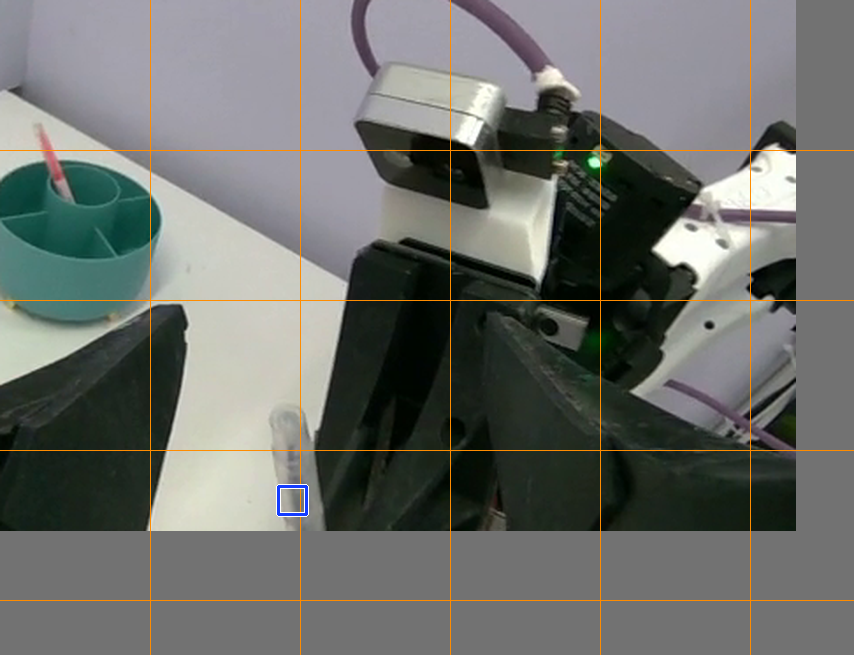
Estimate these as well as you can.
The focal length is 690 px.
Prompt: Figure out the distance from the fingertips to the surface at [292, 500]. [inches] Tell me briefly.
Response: Around 2.1 inches to the surface at [292, 500].

